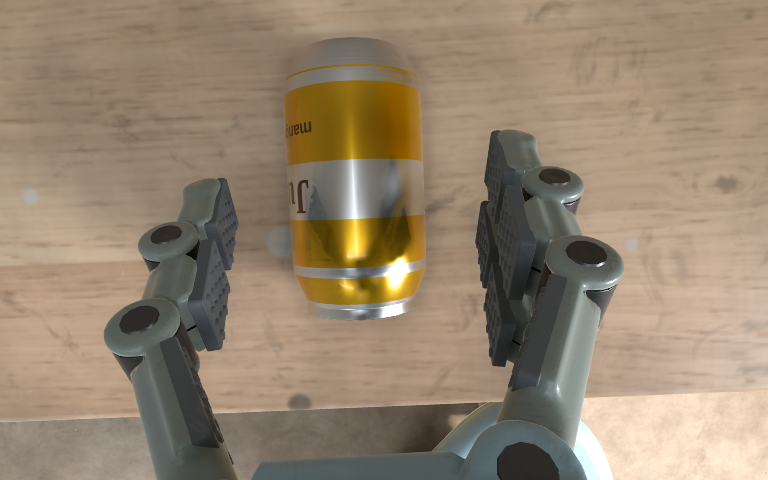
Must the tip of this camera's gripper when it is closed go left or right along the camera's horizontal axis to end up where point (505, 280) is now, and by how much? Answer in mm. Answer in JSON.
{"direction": "right", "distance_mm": 37}

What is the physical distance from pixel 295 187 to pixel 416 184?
1.71 inches

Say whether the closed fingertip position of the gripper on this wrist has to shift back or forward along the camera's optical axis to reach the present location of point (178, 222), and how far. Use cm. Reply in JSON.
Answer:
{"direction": "back", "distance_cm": 2.3}

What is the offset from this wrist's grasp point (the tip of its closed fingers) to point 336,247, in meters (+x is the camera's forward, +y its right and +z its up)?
(0.006, -0.008, -0.014)

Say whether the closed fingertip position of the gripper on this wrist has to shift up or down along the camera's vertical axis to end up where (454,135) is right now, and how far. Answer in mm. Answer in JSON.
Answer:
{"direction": "up", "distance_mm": 35}

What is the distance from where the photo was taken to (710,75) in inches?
7.73

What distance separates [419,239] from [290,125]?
0.062m

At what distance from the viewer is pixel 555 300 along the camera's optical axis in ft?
0.265

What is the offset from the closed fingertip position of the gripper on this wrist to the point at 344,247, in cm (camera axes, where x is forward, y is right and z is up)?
(0.5, -0.5, -1.4)

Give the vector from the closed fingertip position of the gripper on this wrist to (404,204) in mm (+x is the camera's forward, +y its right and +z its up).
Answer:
(11, 15, 1)

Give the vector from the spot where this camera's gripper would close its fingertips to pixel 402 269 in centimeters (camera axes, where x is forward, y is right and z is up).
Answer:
(1.1, 1.5, -2.2)

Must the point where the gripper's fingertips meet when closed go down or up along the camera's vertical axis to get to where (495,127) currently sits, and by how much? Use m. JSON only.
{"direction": "up", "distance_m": 0.039}

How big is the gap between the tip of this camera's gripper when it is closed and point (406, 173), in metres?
0.023

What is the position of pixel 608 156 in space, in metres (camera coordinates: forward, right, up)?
(0.199, 0.101, 0.038)

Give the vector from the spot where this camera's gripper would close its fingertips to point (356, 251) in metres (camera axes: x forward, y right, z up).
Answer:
(0.005, -0.001, -0.015)

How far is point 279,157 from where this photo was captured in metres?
0.199

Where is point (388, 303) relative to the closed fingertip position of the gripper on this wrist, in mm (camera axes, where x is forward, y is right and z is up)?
(14, 10, -34)

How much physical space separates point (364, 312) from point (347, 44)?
0.301 feet

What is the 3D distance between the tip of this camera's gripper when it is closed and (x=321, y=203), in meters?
0.014

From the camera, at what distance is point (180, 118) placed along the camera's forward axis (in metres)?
0.198
